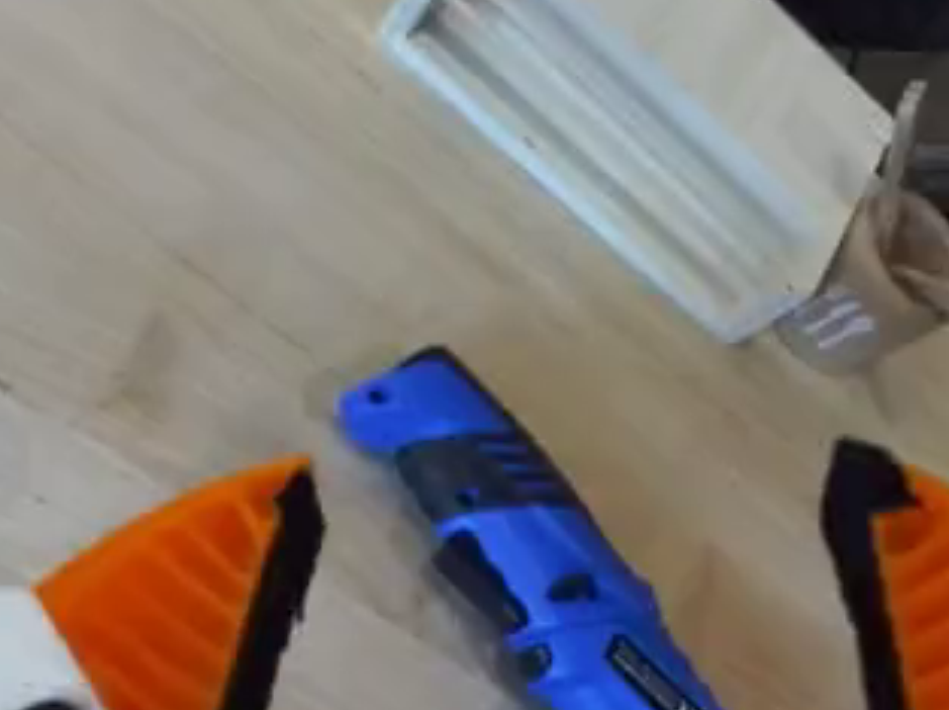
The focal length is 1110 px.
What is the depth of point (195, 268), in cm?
36.3
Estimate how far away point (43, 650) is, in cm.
12.5
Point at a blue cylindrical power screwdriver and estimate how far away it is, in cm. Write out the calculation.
Pixel: (532, 562)
Opposite edges: (536, 696), (656, 608)
Apparent span = √((656 - 536)² + (696 - 608)²) = 149 px
Real span ≈ 4.7 cm
Distance = focal length · real span / apparent span = 1110 · 4.7 / 149 = 35.0 cm
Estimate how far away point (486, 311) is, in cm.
41.3
